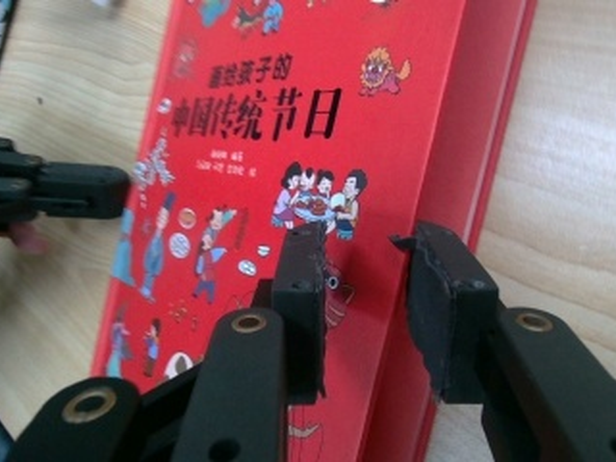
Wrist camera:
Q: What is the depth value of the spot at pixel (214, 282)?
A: Looks like 18.1 centimetres.
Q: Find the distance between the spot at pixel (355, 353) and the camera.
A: 11.8 centimetres.
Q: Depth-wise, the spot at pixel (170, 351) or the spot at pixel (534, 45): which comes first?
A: The spot at pixel (534, 45) is the nearer one.
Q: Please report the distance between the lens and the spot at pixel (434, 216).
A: About 11.9 centimetres.
